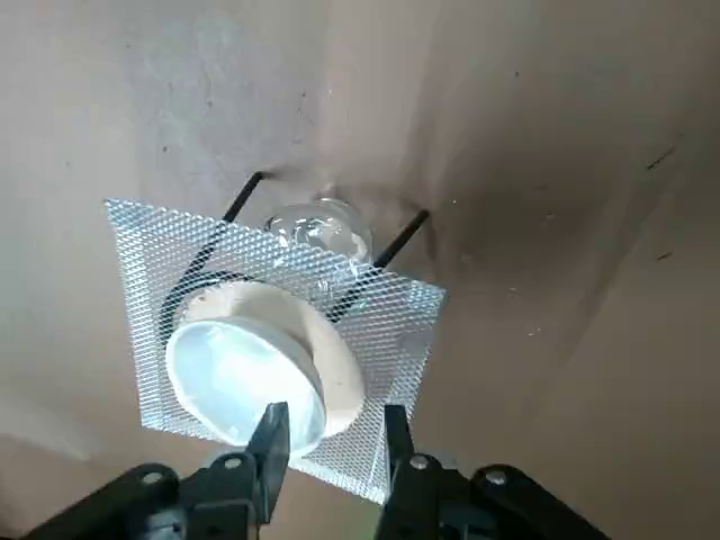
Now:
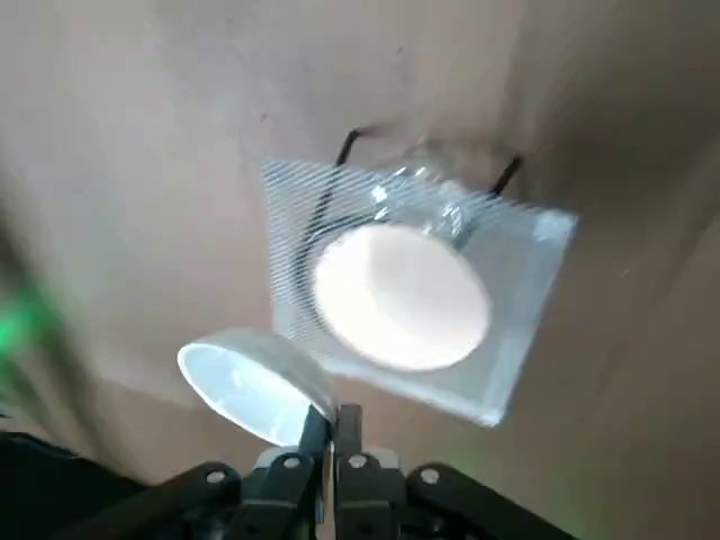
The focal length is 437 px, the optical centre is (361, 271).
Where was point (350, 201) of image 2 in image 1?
[215, 258]
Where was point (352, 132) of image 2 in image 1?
[257, 173]
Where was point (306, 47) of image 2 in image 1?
[208, 83]
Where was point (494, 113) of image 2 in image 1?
[400, 165]
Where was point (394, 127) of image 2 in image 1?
[300, 172]
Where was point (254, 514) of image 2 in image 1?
on the gripper
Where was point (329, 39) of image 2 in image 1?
[232, 78]
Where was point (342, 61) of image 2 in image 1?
[246, 101]
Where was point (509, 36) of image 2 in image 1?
[412, 91]
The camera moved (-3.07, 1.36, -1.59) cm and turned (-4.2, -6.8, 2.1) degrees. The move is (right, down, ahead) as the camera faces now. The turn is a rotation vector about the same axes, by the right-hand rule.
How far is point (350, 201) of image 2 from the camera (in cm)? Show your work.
In image 1: (215, 258)
Lens distortion: small
Corrected for the turn = (215, 258) rotated by (4.2, 6.8, -2.1) degrees = (269, 231)
Shift in x = 269 - 350 = -81 px
Pixels from centre = 269 - 361 = -92 px
Depth = (focal length · move right - pixels from centre · move ahead) / shift = (437 · (-3.07) - (-92) · (-1.59)) / (-81) = (-1341.59 - 146.28) / (-81) = -1487.87 / (-81) = 18.4 cm
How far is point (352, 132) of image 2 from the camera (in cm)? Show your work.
In image 1: (257, 173)
Lens distortion: small
Corrected for the turn = (257, 173) rotated by (4.2, 6.8, -2.1) degrees = (305, 144)
Shift in x = 305 - 352 = -47 px
Pixels from centre = 305 - 361 = -56 px
Depth = (focal length · move right - pixels from centre · move ahead) / shift = (437 · (-3.07) - (-56) · (-1.59)) / (-47) = (-1341.59 - 89.04) / (-47) = -1430.63 / (-47) = 30.4 cm
